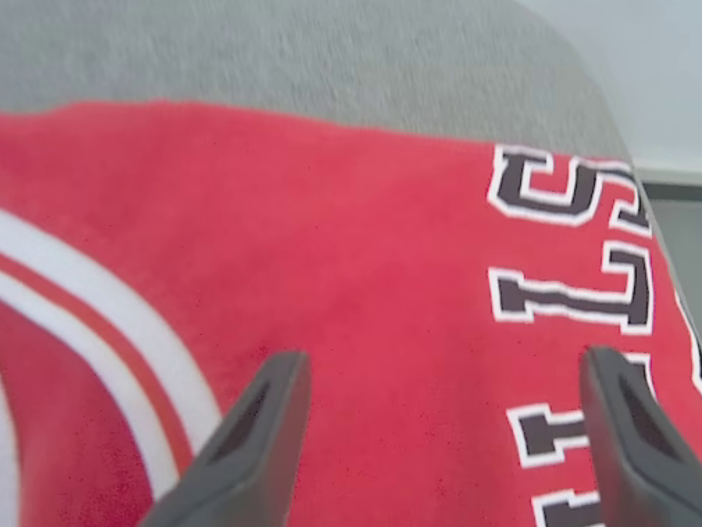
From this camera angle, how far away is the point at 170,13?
280mm

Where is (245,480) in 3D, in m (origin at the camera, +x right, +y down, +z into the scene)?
(-0.013, 0.026, 0.084)

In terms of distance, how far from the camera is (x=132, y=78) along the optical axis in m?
0.253

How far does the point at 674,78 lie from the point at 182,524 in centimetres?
61.1

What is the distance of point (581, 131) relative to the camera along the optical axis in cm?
30.8

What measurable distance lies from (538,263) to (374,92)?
13.5cm

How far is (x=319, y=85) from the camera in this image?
27.6cm

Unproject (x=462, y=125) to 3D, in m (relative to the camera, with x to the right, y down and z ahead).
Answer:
(0.046, -0.056, 0.285)

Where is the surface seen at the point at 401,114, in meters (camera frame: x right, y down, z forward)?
(0.021, -0.058, 0.279)

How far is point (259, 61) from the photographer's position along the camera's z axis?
0.901 ft

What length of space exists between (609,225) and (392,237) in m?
0.064

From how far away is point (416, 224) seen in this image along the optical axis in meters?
0.172

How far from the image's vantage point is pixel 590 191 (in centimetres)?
18.8

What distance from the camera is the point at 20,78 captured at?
0.241 metres

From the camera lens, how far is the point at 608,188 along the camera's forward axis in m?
0.192

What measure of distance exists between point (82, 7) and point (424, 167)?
0.517 feet

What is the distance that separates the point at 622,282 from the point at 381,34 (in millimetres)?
174
